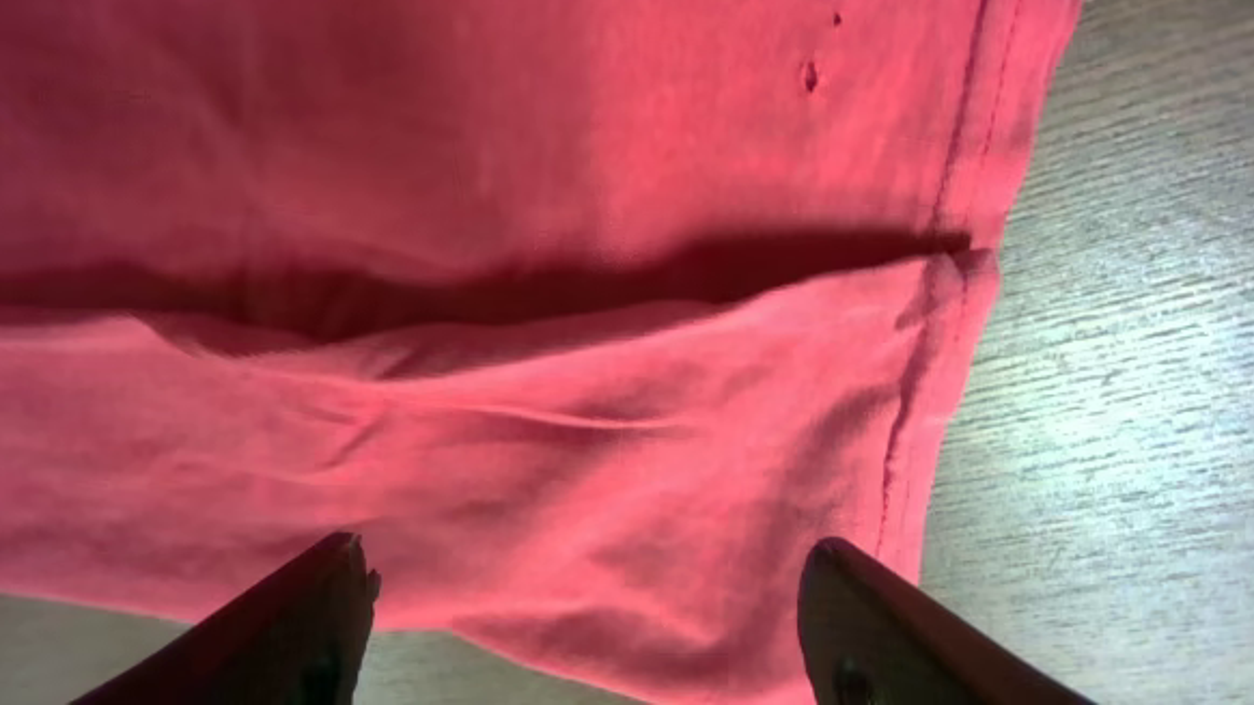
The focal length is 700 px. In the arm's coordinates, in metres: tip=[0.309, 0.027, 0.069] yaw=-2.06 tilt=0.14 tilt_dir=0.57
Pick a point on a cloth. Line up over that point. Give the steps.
Cloth: at (449, 238)
Spot straight below the gripper: (623, 359)
Offset right in the image ≈ -0.041 m
Offset up in the image ≈ 0.026 m
Image right, in the arm's axes = (cos(yaw), sin(yaw)) = (cos(-2.06), sin(-2.06)) = (-0.470, -0.883)
Image up, in the arm's axes = (-sin(yaw), cos(yaw)) = (0.883, -0.470)
Move = offset right · image right + offset up · image up = -0.041 · (-0.470, -0.883) + 0.026 · (0.883, -0.470) = (0.042, 0.024) m
New position = tip + move = (0.309, 0.027) + (0.042, 0.024) = (0.351, 0.051) m
Length of the move = √(0.042² + 0.024²) = 0.048 m
Lined up before moving (within 0.02 m)? 0.048 ≥ 0.02, so no
